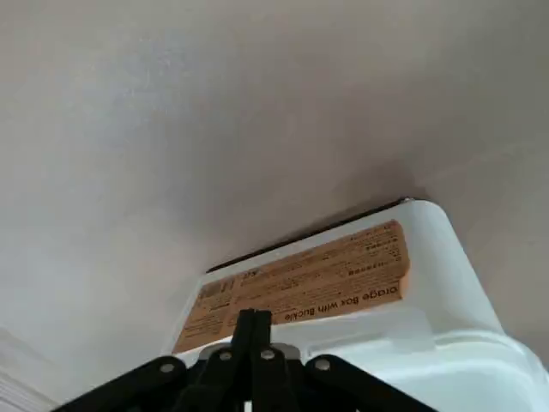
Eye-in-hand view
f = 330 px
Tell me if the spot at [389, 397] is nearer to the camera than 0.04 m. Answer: No.
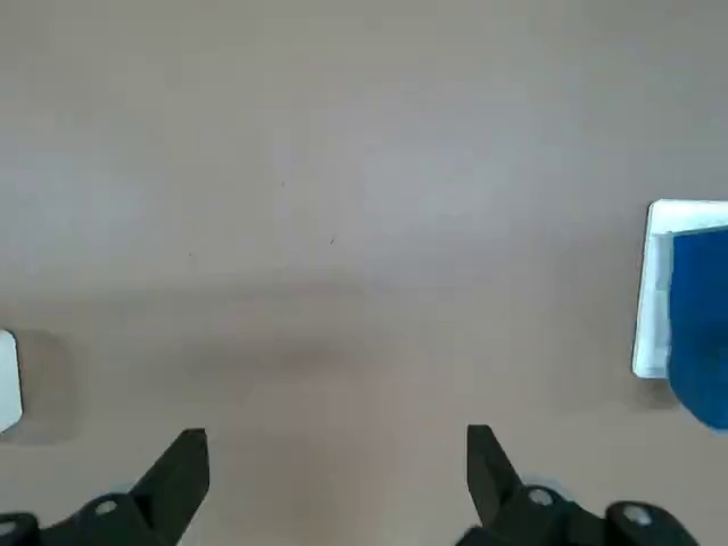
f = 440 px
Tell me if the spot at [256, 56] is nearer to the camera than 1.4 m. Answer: Yes.
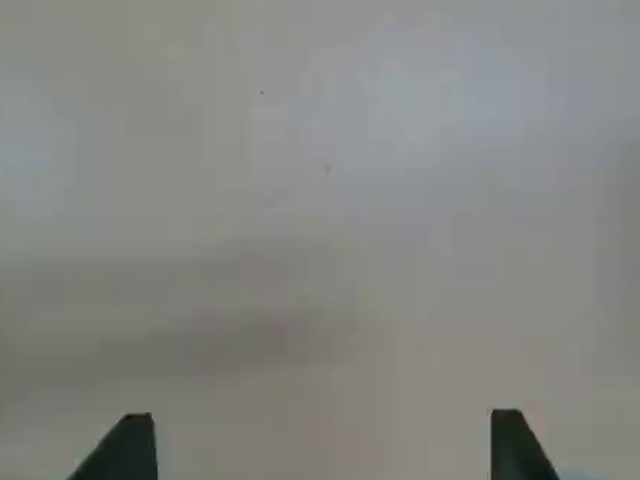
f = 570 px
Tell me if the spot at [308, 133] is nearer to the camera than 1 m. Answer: Yes.
